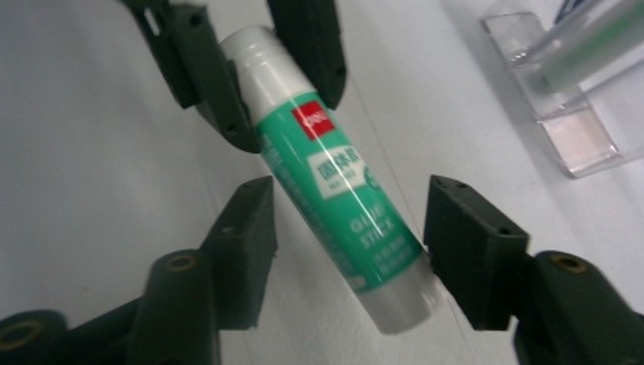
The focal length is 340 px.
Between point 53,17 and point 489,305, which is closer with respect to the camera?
point 489,305

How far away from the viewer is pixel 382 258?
0.088 meters

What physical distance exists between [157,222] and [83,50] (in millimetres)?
87

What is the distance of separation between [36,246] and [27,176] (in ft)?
0.092

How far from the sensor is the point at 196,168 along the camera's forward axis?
0.148 metres

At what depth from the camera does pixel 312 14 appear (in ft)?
0.299

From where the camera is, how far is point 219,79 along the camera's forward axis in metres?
0.084

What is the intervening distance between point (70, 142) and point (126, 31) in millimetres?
60

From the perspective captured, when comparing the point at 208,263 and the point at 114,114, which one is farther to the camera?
the point at 114,114

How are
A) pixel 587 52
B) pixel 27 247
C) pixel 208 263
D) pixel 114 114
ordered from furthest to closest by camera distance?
pixel 587 52, pixel 114 114, pixel 27 247, pixel 208 263

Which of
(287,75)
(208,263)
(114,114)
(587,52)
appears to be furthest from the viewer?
(587,52)

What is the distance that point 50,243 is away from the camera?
0.124m

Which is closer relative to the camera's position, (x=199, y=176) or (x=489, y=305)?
(x=489, y=305)

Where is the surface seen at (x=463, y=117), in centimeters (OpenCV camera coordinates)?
(8.4, -3.9, 20.1)

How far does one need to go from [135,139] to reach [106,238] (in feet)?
0.142

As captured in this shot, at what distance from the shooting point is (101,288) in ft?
0.407

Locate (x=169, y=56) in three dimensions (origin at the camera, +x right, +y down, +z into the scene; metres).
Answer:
(-0.038, -0.032, 0.084)

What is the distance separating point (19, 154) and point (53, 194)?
21 millimetres

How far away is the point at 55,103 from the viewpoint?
0.459 ft

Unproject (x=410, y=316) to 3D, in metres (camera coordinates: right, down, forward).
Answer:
(0.023, 0.035, 0.089)

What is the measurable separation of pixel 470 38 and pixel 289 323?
0.696ft

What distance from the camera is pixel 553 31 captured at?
19.4cm

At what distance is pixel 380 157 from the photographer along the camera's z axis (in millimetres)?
176
